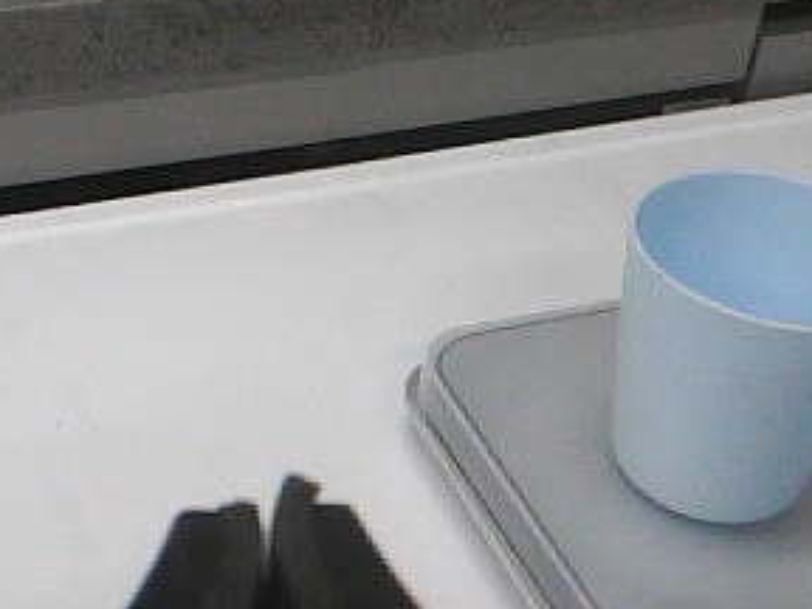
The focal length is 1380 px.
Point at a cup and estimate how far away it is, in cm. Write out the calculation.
Position in the image: (771, 286)
Edges: (653, 497), (809, 184)
Size in the image = √((809 − 653)² + (497 − 184)²) = 350 px
Physical size ≈ 10.2 cm
Distance from the camera = focal length × physical size / size in the image = 1380 × 10.2 / 350 = 40.2 cm
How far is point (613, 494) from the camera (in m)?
0.417
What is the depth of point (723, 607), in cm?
38.4
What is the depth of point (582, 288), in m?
0.561
